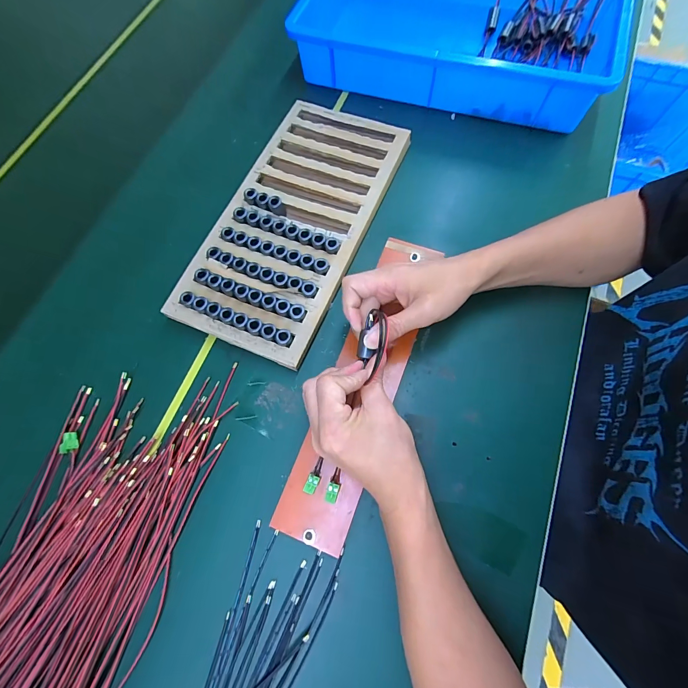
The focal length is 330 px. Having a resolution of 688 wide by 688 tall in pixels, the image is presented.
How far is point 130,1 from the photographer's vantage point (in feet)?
2.680

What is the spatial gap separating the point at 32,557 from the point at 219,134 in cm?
54.0

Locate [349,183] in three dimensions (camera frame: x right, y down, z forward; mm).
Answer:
(7, -206, 430)

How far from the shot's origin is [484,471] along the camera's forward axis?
1.103 ft

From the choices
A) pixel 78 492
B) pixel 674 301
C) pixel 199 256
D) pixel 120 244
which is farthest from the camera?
pixel 120 244

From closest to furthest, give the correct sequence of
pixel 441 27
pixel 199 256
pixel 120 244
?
pixel 199 256 → pixel 120 244 → pixel 441 27

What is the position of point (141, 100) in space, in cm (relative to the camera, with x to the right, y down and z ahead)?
(-32.0, -38.5, 53.0)

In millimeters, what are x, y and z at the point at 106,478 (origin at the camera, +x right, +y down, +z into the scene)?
(-239, 135, 336)

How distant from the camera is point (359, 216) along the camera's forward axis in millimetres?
409

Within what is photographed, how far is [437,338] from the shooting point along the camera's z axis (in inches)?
14.61

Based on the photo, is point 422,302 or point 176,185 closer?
point 422,302

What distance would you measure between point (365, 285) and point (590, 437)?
0.895 ft

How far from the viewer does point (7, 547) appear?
31.8 cm

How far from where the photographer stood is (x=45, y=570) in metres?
0.304

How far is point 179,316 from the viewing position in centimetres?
38.2

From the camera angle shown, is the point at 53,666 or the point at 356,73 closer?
the point at 53,666

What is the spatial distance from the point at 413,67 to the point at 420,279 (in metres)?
0.325

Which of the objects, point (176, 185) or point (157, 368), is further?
point (176, 185)

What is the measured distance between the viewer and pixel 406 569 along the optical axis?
0.256 m

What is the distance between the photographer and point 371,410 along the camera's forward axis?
28.9 cm

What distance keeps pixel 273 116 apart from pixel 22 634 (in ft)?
2.098

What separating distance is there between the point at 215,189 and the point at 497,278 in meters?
0.396

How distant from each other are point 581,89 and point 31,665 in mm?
794
